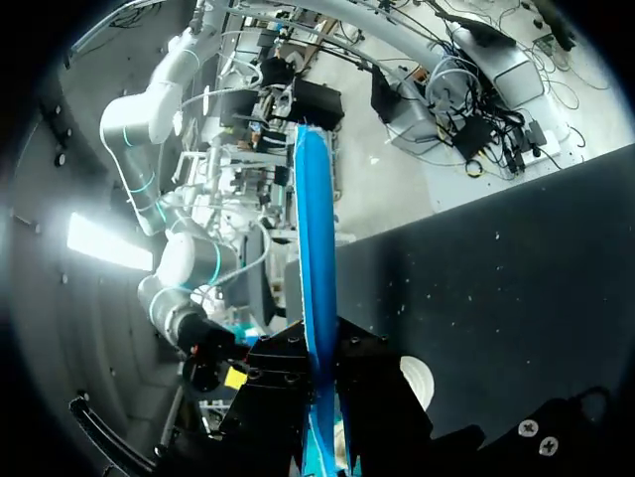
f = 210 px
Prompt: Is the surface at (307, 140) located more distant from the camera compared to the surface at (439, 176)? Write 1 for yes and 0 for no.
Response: 0

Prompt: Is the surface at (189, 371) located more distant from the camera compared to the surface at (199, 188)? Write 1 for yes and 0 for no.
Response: 0

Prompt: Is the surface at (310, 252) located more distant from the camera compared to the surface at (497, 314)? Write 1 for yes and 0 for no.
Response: 0

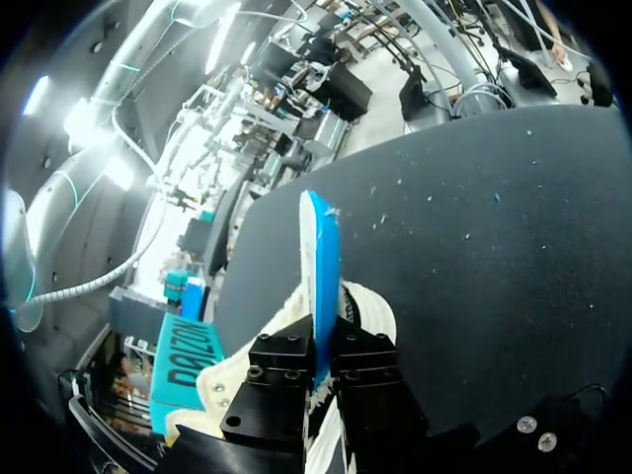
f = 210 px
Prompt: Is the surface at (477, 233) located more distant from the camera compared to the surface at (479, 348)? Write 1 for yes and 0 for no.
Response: 1

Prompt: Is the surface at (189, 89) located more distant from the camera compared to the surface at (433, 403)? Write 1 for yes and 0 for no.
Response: 1

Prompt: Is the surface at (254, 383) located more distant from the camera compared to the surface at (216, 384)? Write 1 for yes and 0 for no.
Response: 0

